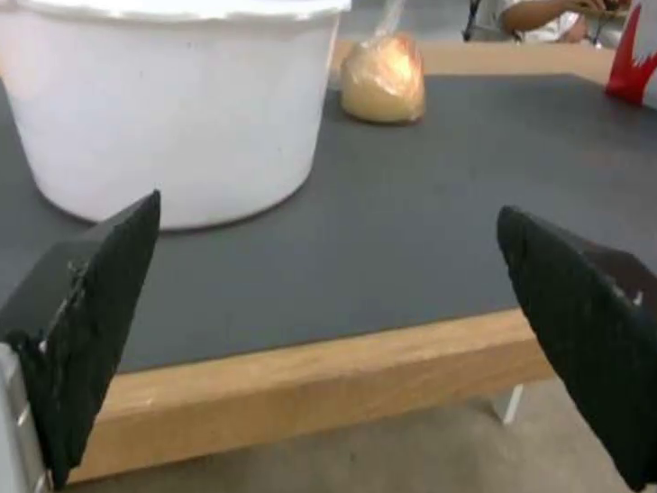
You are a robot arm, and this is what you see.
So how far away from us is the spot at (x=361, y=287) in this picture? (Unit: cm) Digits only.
22.0
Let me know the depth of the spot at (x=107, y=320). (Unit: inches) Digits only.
3.7
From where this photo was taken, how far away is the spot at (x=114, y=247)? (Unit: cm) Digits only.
9.6
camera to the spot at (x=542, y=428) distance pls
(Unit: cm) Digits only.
125.4
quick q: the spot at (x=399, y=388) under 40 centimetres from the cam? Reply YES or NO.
YES.
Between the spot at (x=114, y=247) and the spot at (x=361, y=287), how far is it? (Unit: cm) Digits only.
14.1
